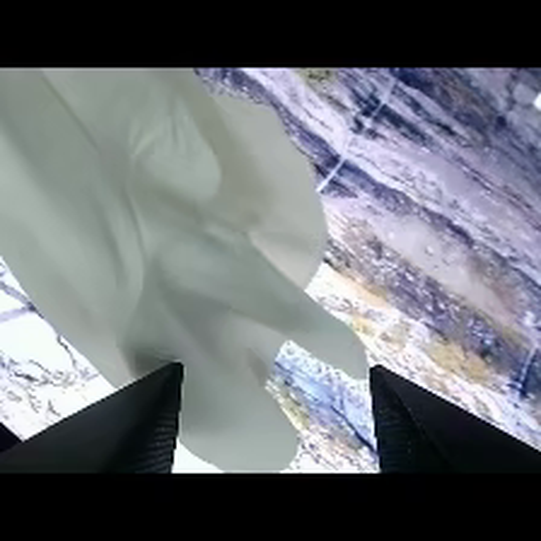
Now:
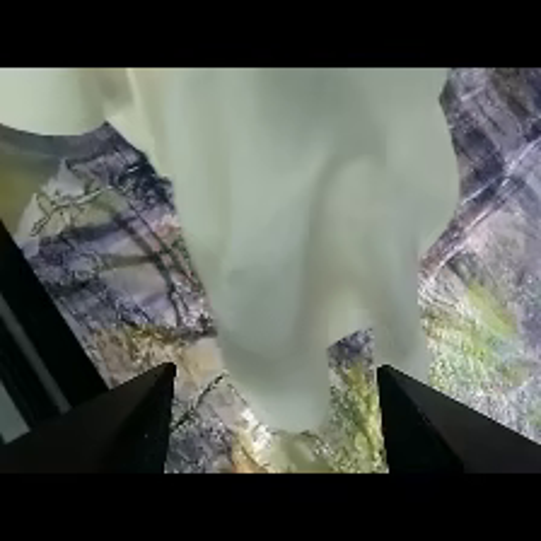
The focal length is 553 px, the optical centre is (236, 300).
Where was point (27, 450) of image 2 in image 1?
on the gripper
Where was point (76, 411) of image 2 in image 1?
on the gripper
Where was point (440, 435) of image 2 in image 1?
on the gripper
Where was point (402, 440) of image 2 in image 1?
on the gripper
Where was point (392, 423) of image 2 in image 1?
on the gripper
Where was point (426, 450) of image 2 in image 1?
on the gripper
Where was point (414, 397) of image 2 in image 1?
on the gripper
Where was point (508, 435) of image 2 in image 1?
on the gripper
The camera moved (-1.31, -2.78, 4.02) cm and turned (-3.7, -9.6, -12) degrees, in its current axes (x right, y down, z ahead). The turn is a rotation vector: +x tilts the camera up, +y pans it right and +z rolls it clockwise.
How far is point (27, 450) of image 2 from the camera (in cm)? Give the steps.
Match in image 1: it moves with the camera, so can't triangulate
Depth by eye ~ 10.7 cm
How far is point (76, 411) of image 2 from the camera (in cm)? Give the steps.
Match in image 1: it moves with the camera, so can't triangulate
Depth by eye ~ 12.7 cm
